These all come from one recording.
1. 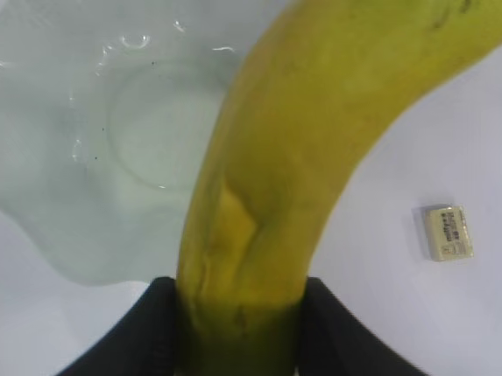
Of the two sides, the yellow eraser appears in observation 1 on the right.
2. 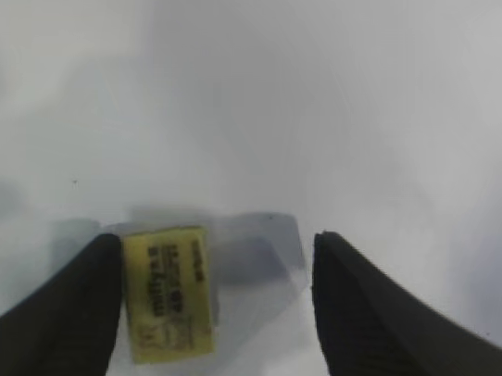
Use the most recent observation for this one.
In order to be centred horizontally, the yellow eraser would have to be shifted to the right.
